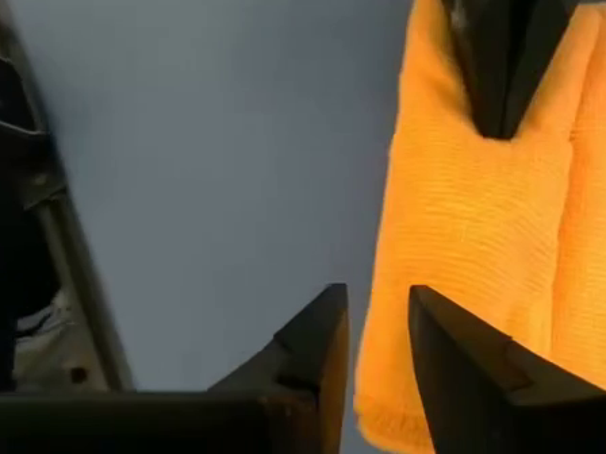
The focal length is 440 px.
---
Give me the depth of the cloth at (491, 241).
12.0 cm.

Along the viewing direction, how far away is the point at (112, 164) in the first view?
21.3 cm.

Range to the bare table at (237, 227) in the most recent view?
18.5 cm.

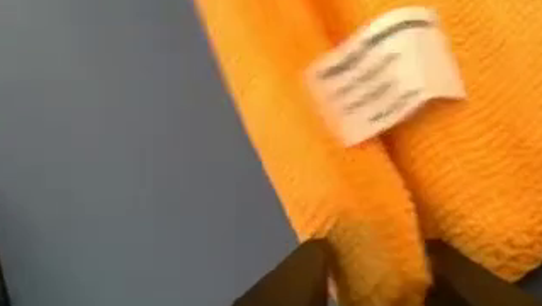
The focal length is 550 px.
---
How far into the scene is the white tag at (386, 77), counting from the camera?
10.5 cm.

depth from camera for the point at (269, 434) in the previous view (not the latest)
3.5 cm.

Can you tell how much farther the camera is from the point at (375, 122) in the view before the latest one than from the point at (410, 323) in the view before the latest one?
7.0 cm.

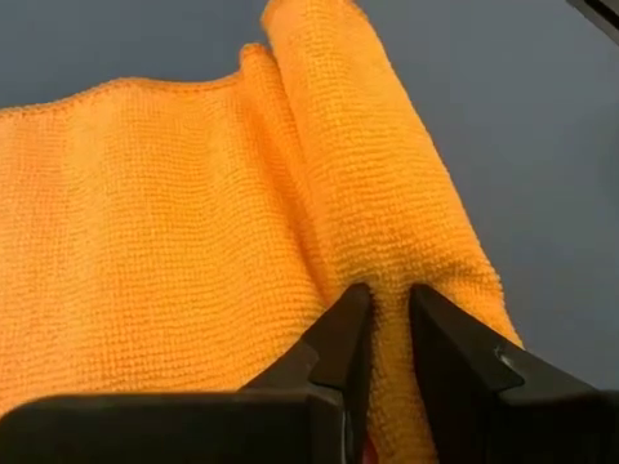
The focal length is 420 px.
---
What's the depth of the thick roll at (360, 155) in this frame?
12.0 cm.

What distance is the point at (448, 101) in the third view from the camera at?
15.6 cm.

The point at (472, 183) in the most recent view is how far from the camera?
14.2 cm.

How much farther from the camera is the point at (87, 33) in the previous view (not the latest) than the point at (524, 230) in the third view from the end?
8.0 cm.

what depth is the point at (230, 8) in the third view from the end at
20.9 cm.

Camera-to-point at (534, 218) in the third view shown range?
13.5 cm.

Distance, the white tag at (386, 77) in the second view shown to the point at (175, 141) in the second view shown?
7.8 cm.

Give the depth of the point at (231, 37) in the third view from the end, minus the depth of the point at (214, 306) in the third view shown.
7.3 cm.

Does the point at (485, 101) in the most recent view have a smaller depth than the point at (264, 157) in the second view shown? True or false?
False.

